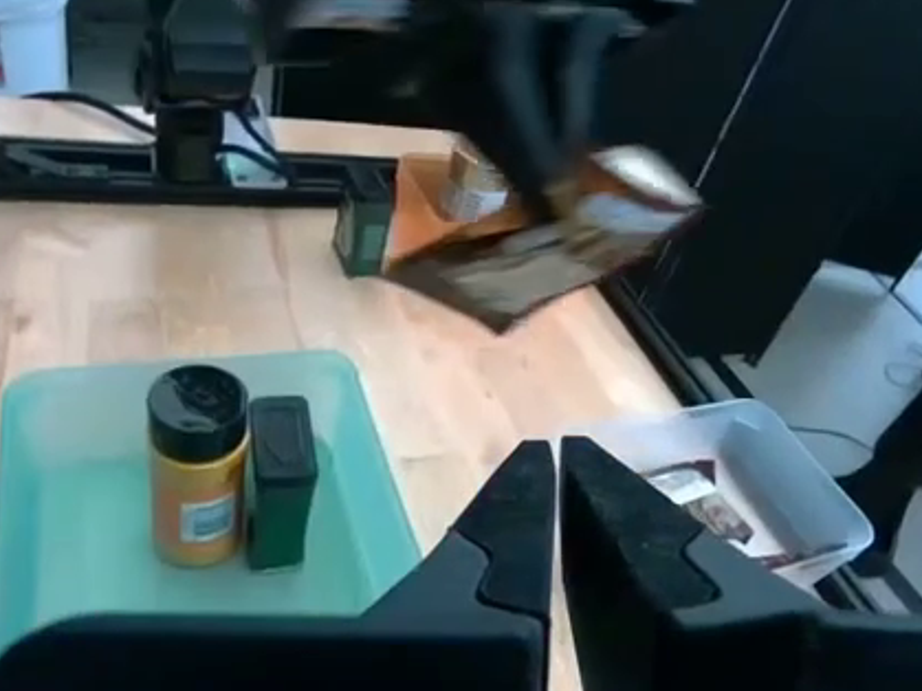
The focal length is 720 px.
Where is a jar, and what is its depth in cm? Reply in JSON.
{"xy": [196, 401], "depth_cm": 33.1}
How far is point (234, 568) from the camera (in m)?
0.39
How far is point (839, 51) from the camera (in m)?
1.43
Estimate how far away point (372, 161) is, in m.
0.73
